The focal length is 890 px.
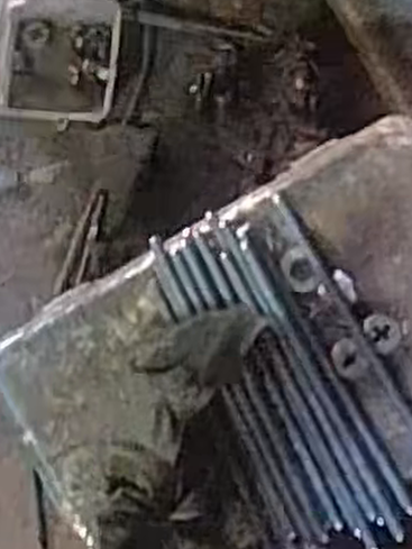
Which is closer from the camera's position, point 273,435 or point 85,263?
point 273,435

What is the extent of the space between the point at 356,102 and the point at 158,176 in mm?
294

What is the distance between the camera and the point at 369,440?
0.86 m

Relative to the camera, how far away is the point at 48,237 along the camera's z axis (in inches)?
48.96

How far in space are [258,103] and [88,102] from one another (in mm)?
243

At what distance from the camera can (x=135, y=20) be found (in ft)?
4.01

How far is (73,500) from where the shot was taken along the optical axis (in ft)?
2.81

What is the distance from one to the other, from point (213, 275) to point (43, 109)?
0.50 m

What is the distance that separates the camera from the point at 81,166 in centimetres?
124.4

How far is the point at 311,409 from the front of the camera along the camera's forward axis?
0.86 meters

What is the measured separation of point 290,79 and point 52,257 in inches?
16.57

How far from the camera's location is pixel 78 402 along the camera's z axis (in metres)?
0.85

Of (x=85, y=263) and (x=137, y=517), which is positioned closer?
(x=137, y=517)

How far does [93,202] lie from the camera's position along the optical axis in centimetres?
124.4

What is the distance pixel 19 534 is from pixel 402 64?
818 mm

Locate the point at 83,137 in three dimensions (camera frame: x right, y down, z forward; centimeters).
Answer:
(-17.4, -19.5, 124.1)

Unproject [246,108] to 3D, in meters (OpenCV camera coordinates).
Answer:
(0.057, -0.238, 1.256)

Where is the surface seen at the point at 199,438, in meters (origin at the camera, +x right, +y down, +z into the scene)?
(-0.007, 0.153, 0.843)

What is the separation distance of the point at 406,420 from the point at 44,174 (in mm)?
630

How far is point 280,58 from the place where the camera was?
1248 millimetres
